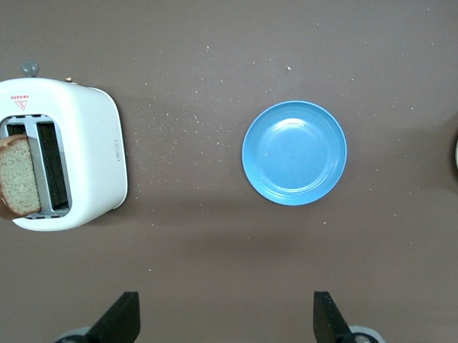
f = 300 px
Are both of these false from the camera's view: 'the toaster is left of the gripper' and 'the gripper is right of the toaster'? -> No
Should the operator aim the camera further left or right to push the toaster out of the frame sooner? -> Right
